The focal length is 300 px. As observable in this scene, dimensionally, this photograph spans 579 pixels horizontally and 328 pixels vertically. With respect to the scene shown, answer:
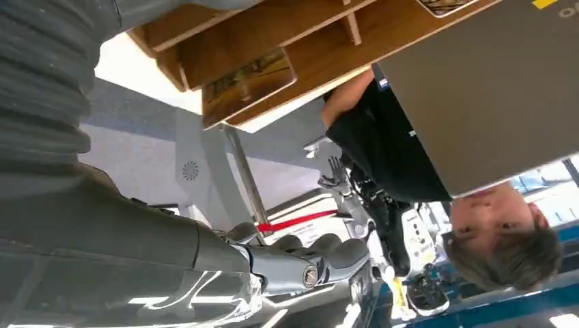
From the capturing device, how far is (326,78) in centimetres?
19.5

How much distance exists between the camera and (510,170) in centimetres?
22.7

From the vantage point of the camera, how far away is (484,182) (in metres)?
0.233

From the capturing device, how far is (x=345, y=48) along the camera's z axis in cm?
19.3

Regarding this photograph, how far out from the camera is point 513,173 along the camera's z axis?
8.89 inches

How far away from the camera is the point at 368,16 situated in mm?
191
